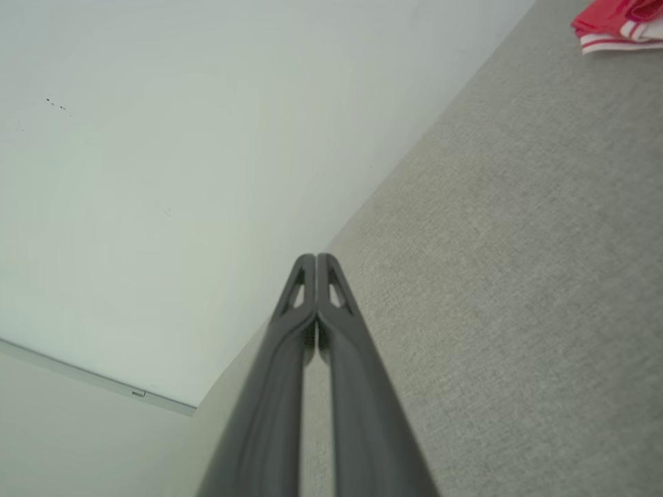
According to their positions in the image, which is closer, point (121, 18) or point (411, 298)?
point (411, 298)

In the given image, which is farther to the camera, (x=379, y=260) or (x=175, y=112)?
(x=175, y=112)

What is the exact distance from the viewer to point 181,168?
653 millimetres

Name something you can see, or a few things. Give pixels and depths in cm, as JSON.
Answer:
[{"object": "garment", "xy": [659, 23], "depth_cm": 18.4}]

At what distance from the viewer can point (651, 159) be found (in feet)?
0.576

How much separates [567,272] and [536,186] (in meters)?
0.070

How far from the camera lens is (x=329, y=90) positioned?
1.893 ft

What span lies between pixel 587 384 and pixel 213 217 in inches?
26.92

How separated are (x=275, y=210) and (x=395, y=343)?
1.629 ft

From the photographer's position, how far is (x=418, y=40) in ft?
1.765

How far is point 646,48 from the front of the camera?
8.06 inches

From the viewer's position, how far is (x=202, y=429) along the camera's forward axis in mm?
585

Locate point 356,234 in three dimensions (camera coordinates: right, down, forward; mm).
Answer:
(31, -19, 437)

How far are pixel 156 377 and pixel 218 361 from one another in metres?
0.240

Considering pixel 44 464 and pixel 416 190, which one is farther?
pixel 44 464

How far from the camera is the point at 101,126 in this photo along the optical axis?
606 millimetres

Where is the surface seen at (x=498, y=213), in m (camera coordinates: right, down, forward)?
(0.116, -0.025, 0.242)

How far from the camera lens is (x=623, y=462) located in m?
0.133
